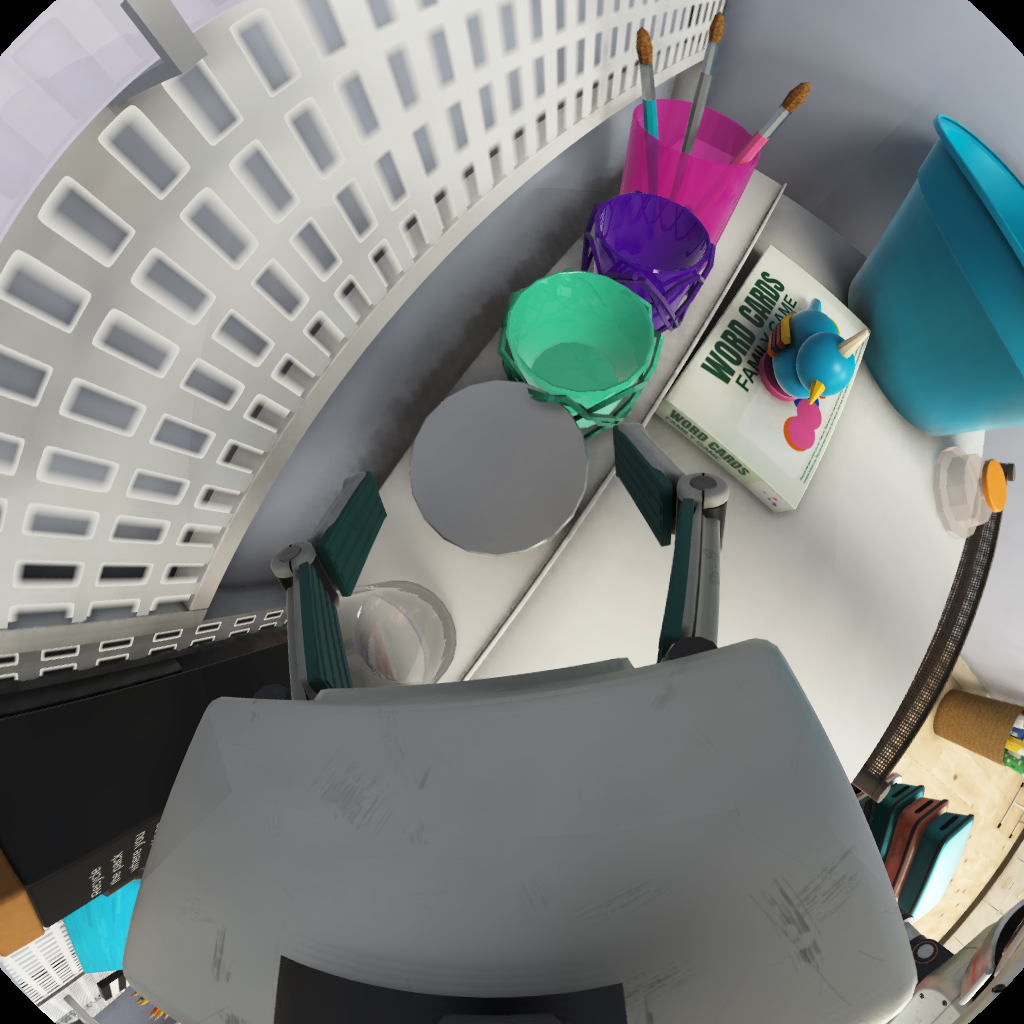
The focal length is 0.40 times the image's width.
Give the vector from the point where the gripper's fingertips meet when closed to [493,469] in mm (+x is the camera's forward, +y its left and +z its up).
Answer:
(32, 1, 9)

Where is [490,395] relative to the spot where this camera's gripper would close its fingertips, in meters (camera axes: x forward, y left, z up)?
(0.036, 0.003, 0.048)

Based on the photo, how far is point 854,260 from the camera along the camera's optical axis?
303 millimetres

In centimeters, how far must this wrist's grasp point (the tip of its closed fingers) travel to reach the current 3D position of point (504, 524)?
3.5

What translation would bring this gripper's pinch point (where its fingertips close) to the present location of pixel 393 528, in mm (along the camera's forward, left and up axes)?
(103, 73, -23)

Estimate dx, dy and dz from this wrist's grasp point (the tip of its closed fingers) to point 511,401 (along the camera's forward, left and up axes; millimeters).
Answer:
(35, -7, 44)

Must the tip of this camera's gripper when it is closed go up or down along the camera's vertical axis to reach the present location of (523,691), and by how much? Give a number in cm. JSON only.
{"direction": "down", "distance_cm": 3.6}

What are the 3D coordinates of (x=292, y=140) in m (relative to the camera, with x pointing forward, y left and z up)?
(0.068, 0.060, 0.101)

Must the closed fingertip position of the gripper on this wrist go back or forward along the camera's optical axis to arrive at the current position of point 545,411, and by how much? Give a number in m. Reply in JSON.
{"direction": "forward", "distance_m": 0.033}

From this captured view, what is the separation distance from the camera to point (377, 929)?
2.5cm

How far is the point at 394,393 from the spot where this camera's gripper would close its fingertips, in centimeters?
14.0

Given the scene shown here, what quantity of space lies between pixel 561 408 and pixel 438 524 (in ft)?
0.280

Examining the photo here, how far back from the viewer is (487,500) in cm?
20.3

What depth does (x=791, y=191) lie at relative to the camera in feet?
1.156

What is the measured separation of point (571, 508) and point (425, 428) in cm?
8.5

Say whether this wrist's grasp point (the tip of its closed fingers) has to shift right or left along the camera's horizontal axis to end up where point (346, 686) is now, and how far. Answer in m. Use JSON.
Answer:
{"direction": "left", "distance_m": 0.036}

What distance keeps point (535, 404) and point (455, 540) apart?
8.0 centimetres

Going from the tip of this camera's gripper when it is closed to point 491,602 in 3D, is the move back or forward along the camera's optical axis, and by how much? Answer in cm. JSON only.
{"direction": "forward", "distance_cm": 9.3}

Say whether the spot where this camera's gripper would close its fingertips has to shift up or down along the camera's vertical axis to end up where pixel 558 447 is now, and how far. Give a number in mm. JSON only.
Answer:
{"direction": "up", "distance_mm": 20}

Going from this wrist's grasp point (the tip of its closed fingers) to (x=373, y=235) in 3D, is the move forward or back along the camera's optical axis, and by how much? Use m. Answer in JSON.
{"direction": "back", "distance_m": 0.049}
